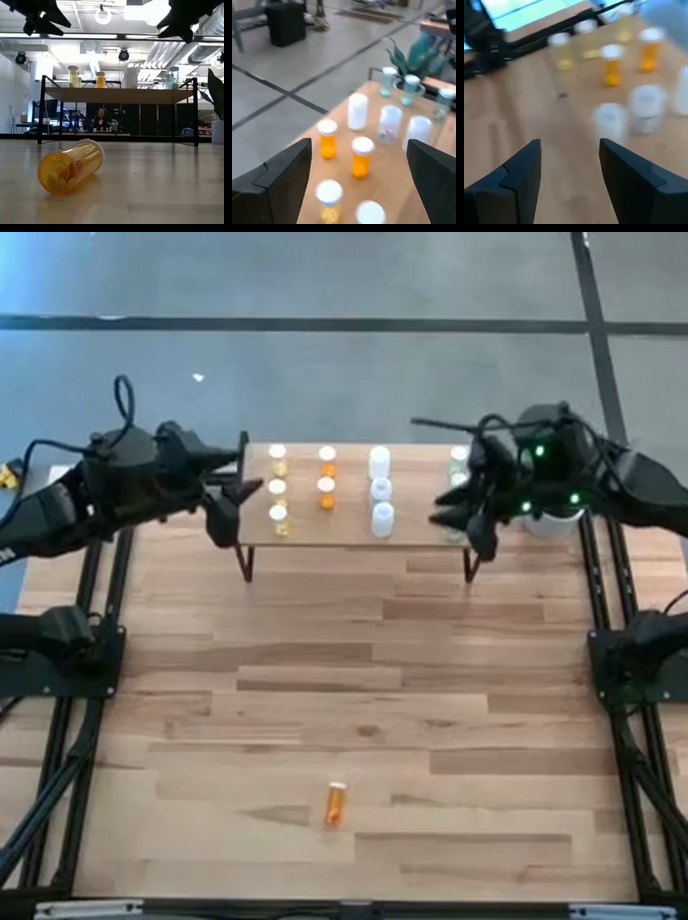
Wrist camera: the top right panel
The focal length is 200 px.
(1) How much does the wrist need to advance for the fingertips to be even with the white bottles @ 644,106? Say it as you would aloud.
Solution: Ten centimetres.
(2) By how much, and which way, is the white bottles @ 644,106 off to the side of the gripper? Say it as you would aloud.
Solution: Right by eight centimetres.
